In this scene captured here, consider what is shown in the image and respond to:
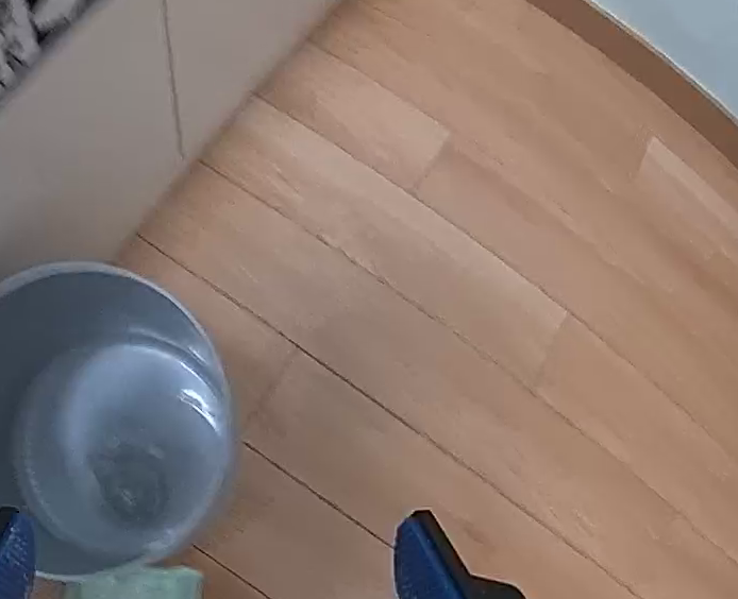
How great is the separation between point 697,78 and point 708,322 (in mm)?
385

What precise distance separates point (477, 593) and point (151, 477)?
2.032 ft

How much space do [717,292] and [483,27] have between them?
1.747 ft

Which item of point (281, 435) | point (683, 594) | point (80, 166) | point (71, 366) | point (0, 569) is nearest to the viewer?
point (0, 569)

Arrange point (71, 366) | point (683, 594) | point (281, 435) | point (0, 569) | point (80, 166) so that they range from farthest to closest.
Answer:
point (683, 594), point (281, 435), point (71, 366), point (80, 166), point (0, 569)

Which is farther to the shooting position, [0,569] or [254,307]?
[254,307]

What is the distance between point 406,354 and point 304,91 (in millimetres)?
371

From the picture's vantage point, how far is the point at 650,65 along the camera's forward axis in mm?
961

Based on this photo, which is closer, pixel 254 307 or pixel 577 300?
pixel 254 307

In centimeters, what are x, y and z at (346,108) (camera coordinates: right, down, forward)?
(-2.3, -25.4, 85.2)

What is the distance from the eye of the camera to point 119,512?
2.037 ft

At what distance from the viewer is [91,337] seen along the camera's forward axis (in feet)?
2.081

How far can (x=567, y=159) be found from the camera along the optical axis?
90.9 cm

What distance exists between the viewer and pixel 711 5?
2.639 feet

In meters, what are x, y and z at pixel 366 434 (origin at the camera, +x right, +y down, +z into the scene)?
(-0.001, 0.152, 0.731)

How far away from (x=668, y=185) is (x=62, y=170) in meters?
0.861

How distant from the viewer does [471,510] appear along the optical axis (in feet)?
2.406

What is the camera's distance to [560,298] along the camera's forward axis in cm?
83.9

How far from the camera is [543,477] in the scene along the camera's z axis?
76.5 cm

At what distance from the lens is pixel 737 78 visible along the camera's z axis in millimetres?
875

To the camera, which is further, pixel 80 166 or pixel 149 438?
pixel 149 438

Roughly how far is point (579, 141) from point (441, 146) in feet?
0.743

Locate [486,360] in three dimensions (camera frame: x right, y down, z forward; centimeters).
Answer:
(14.5, 7.1, 79.0)
